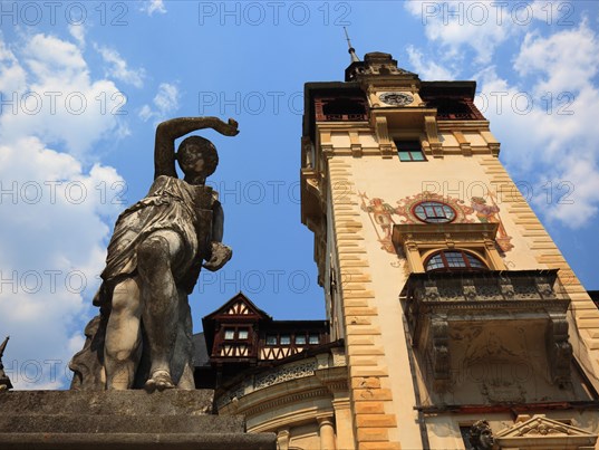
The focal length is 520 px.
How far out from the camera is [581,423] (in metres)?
12.2

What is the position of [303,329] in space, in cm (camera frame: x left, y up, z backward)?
(-19, -437, -2183)

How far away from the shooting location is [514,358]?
533 inches

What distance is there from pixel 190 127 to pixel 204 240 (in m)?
1.21

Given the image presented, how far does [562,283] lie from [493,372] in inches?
181

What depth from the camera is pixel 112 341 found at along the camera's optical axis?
4255 millimetres

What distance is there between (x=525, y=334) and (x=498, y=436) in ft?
10.3

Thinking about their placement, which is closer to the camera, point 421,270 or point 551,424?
point 551,424

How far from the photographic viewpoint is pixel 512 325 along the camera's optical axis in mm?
13515

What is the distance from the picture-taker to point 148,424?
355 cm

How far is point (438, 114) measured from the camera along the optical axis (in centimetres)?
2695

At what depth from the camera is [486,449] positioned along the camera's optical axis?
9.05 meters

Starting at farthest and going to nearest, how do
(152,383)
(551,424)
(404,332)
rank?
(404,332) → (551,424) → (152,383)

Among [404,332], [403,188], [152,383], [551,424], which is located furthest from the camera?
[403,188]

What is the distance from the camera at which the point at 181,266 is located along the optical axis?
492cm

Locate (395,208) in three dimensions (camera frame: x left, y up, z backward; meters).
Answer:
(-3.45, 0.60, -18.81)

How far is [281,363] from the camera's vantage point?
15519 mm

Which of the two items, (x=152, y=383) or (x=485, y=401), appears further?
(x=485, y=401)

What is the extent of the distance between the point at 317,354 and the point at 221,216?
1050cm

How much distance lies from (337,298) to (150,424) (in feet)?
51.4

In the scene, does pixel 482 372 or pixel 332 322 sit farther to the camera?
pixel 332 322

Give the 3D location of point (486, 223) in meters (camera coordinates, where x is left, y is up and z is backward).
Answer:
(-6.21, 0.04, -17.28)

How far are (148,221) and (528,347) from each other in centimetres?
1181
